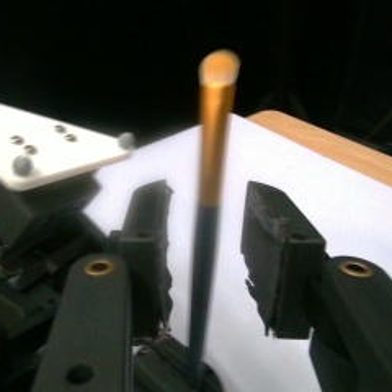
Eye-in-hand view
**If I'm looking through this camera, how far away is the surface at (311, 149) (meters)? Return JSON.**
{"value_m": 0.574}

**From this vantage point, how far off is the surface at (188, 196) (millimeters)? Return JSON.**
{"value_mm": 456}

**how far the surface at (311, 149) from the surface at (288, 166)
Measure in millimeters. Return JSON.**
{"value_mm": 96}

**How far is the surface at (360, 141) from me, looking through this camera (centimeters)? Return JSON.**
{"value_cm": 174.7}

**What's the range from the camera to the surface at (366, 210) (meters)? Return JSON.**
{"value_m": 0.420}

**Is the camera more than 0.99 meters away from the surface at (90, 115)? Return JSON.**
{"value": true}

